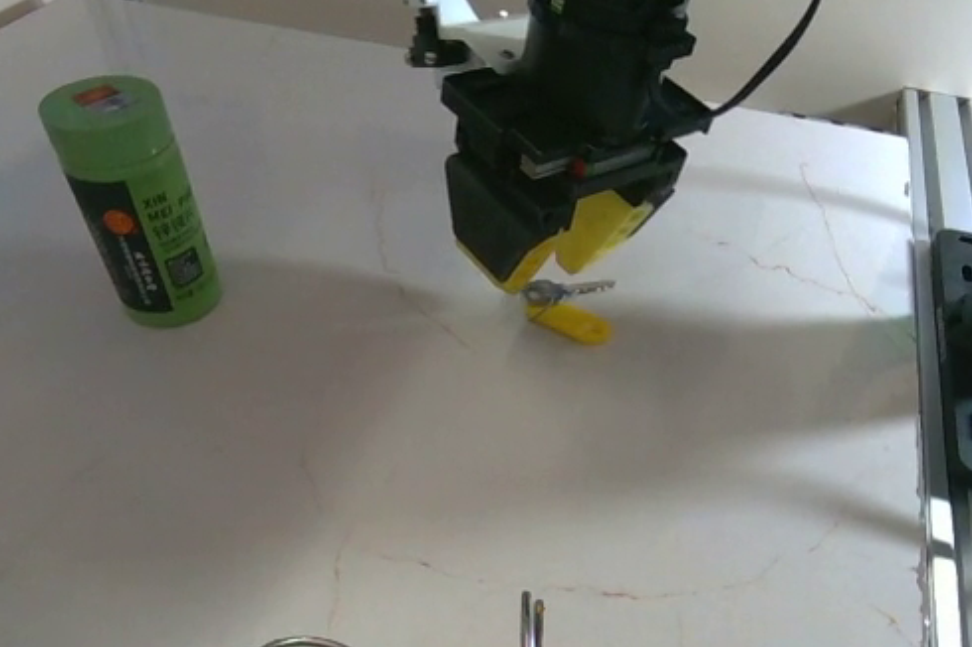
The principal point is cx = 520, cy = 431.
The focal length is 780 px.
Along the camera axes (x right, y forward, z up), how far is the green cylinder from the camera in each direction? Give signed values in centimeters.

[-17.0, 31.8, 12.7]

